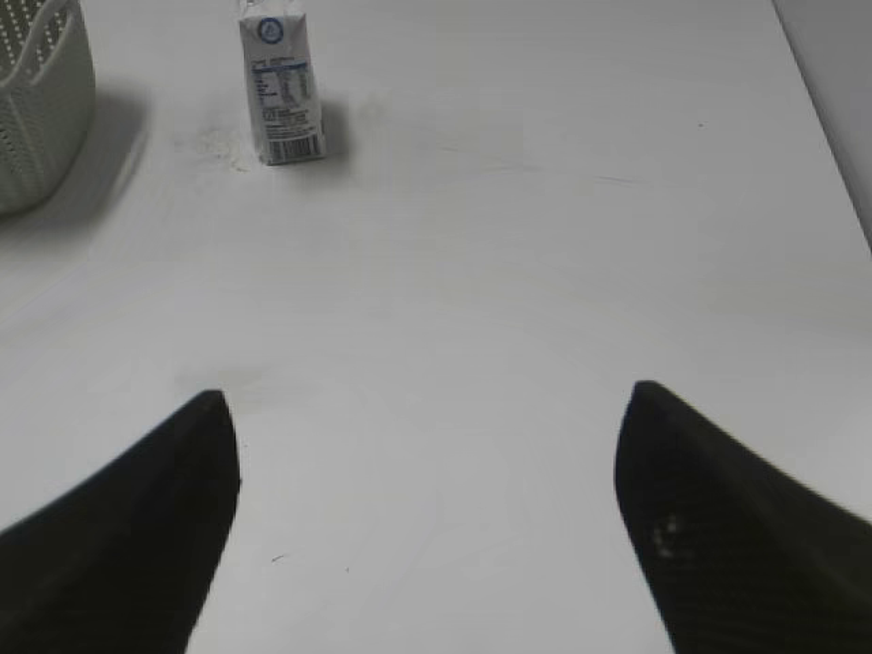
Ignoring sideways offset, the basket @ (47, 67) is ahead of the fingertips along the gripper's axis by 28.4cm.
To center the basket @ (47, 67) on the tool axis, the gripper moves 19.9cm left and 3.9cm up.
